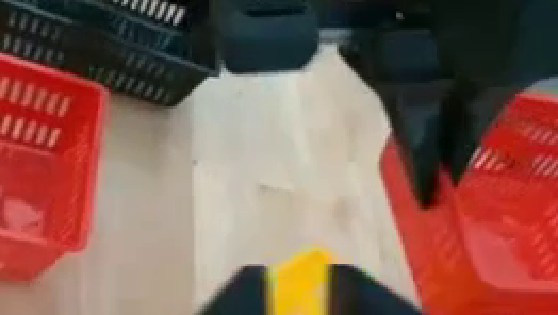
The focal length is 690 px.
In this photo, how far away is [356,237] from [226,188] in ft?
0.327

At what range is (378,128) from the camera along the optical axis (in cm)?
58.2

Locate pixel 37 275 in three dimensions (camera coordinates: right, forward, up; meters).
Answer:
(-0.124, 0.344, -0.061)

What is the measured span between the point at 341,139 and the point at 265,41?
12.40 inches

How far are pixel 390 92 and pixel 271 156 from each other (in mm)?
230

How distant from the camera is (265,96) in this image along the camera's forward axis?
1.766ft

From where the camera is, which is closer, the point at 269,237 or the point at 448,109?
the point at 448,109

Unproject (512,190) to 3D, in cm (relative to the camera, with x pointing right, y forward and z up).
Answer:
(13.1, 40.3, -1.9)

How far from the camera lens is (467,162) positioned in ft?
0.986

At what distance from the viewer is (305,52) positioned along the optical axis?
246mm

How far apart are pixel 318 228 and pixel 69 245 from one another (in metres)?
0.206

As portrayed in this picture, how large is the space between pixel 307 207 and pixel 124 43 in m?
0.167

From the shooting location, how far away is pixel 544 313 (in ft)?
1.065

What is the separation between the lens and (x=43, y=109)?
385 mm

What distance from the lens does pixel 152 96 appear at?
1.522 feet

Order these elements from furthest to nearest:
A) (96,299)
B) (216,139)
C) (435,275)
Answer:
(216,139), (96,299), (435,275)

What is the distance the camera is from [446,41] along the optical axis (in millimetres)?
242

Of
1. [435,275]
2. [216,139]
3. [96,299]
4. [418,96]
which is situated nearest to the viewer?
[418,96]

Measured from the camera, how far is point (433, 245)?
0.310m

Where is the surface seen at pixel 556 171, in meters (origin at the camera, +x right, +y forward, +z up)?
(0.157, 0.407, -0.008)

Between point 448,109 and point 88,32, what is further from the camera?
point 88,32

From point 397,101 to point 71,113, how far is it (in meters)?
0.196
